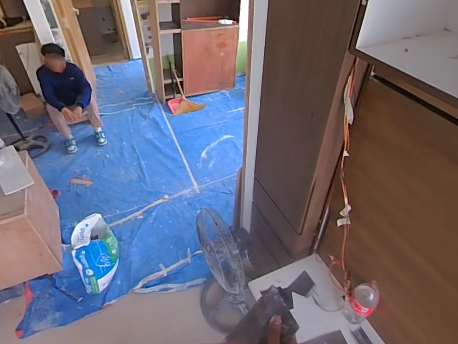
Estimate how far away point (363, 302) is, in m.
1.25
